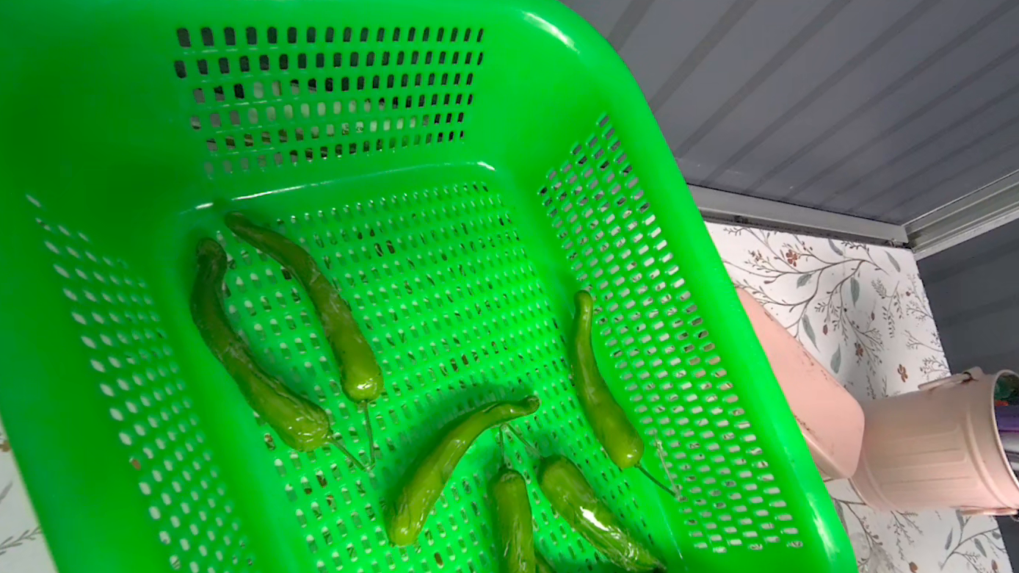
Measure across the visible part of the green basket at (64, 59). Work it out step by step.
Real span ≈ 26.2 cm
Edges: (39, 522), (720, 260)
Span in the image = √((720 − 39)² + (522 − 260)²) = 730 px
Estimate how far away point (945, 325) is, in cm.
62.7
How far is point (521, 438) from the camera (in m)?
0.273
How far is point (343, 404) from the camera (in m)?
0.242
